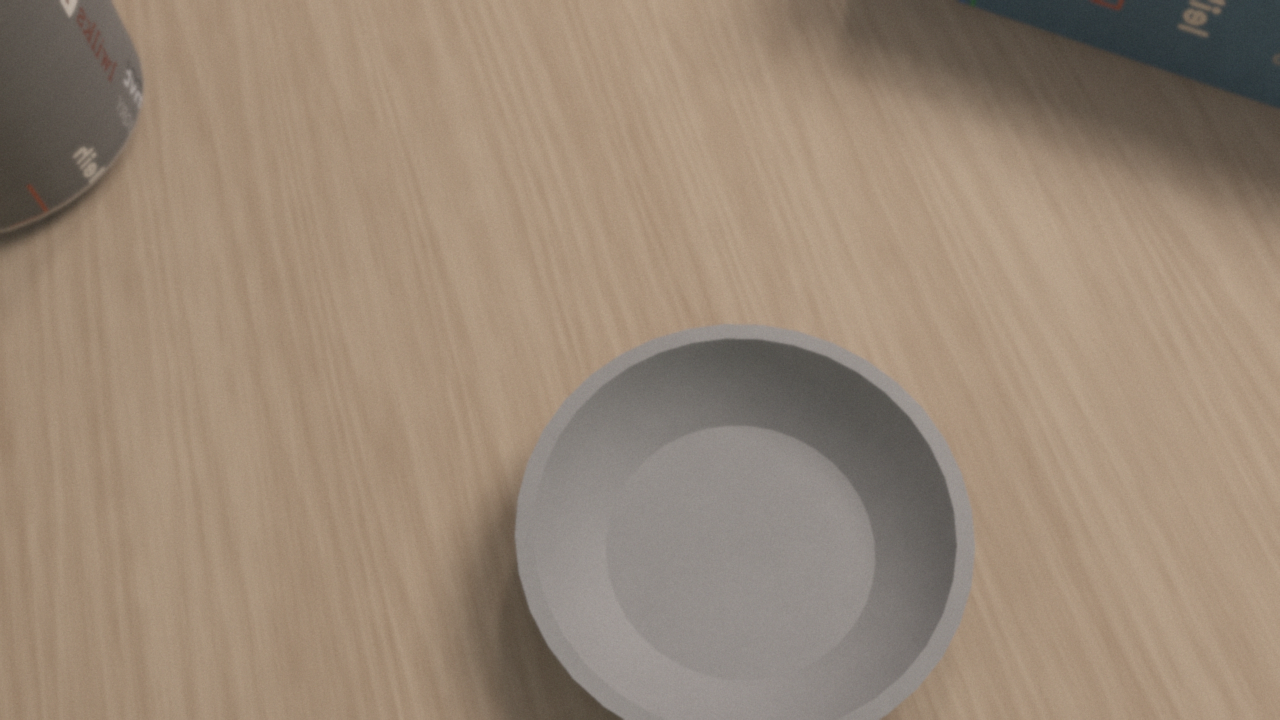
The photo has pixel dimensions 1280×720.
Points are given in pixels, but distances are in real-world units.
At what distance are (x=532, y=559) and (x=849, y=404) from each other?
0.06m

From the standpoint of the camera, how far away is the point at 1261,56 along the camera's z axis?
0.27 m

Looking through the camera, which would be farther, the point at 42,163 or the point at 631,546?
the point at 42,163

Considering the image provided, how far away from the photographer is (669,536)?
0.24 meters

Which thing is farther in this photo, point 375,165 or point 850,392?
point 375,165

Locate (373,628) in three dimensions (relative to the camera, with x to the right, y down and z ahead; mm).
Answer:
(-46, 47, 233)

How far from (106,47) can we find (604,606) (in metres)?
0.15

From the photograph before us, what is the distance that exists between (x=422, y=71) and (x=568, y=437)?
4.00 inches

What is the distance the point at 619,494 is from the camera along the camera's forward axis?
0.788 feet

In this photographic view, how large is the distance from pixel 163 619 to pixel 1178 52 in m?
0.23

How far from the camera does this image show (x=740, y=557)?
0.768 ft

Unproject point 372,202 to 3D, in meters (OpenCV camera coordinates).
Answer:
(-0.055, -0.032, 0.276)

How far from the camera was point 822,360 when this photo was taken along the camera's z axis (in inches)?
9.46

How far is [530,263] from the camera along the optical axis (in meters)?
0.27

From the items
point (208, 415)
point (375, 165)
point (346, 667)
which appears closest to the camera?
point (346, 667)

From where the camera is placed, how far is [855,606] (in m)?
0.23

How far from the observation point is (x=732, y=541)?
236 mm
